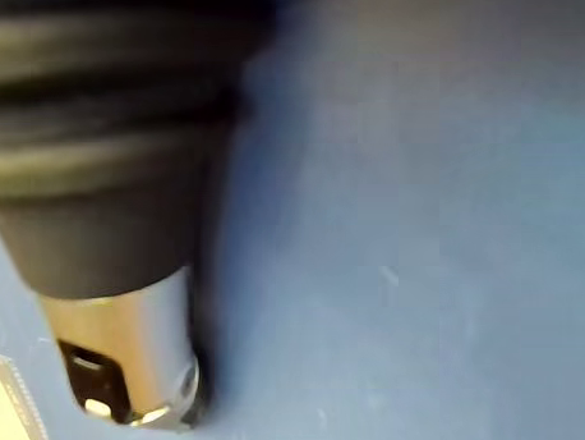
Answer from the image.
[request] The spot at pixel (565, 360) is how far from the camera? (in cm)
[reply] 7.0 cm
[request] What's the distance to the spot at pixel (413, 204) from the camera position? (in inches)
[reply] 3.0 in
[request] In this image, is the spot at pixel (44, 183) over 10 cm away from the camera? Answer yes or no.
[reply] no
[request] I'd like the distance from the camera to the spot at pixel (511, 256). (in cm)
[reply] 8.3 cm
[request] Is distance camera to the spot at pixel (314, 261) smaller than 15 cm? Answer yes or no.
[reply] yes
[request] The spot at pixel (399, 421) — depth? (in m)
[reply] 0.093 m
